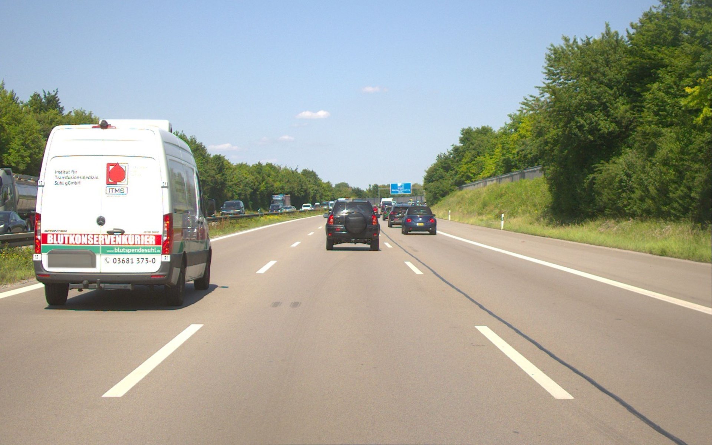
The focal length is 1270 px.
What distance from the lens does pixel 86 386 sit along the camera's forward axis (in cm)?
1052

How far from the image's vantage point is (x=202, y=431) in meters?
8.48

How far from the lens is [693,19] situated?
59.5 meters

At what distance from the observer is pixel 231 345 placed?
13.6m

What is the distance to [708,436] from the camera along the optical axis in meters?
8.45

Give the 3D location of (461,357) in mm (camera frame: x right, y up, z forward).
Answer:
(1072, -1375, 12642)

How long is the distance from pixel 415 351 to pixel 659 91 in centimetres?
4586

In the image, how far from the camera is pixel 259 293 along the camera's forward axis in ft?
69.7

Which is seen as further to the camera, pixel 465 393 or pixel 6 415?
pixel 465 393

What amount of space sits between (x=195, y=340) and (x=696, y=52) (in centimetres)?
4382

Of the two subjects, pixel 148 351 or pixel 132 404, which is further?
pixel 148 351

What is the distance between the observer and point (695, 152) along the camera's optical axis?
5058 cm

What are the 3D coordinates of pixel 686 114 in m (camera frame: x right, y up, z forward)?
(14.51, 4.47, 55.46)

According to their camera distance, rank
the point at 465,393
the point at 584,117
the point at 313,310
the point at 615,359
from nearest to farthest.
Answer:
the point at 465,393 → the point at 615,359 → the point at 313,310 → the point at 584,117

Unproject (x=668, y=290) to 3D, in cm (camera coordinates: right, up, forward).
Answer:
(566, -129, 2287)

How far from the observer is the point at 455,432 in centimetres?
852

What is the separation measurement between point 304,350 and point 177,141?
19.1ft

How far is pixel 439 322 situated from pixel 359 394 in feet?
21.6

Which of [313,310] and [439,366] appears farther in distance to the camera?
[313,310]

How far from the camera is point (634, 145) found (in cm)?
6456

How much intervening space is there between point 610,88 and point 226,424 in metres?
58.2

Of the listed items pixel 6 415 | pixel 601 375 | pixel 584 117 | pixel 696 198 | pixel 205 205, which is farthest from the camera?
pixel 584 117

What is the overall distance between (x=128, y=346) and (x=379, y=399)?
4.24 meters
